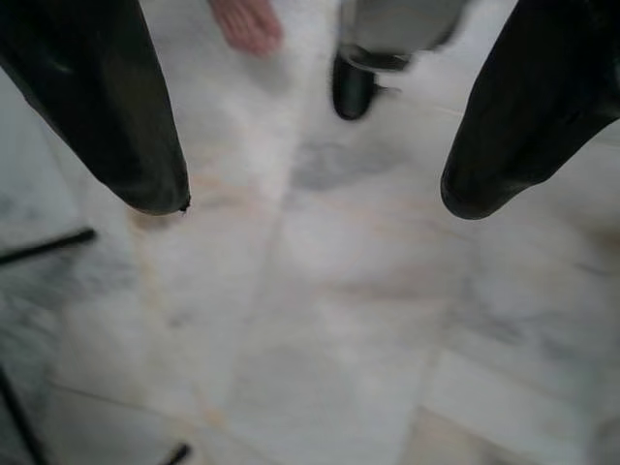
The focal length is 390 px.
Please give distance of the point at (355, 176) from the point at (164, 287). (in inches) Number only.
13.9
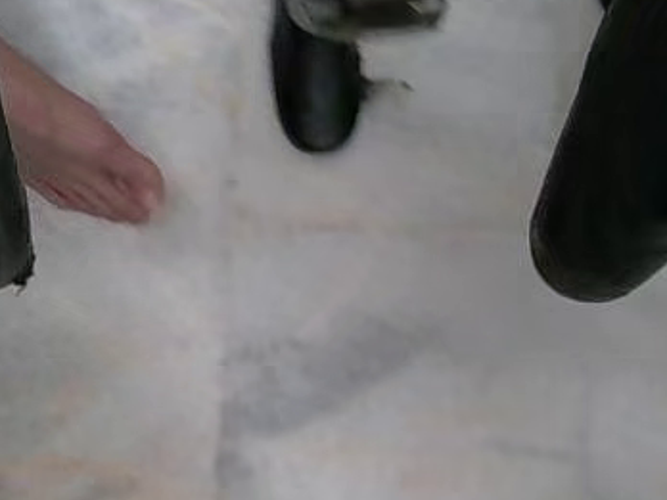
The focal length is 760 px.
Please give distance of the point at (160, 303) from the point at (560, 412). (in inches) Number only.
13.7
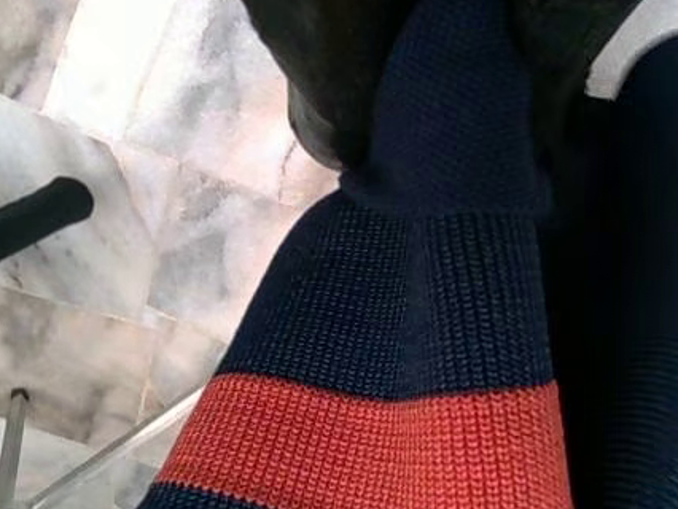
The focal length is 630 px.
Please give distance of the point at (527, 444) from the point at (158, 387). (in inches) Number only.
40.9
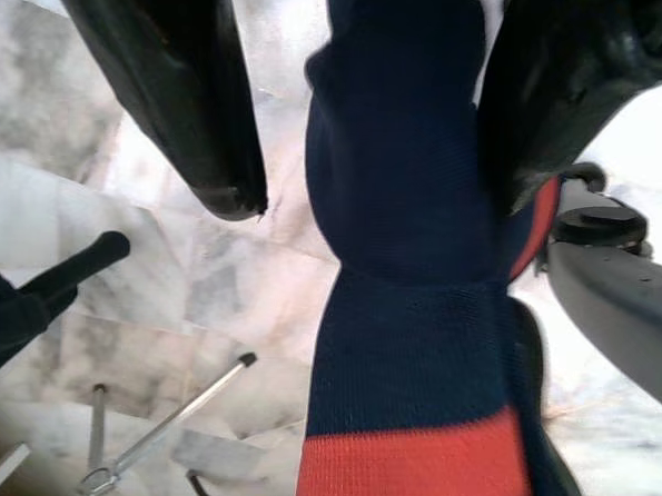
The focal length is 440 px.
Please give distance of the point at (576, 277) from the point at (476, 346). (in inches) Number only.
11.7
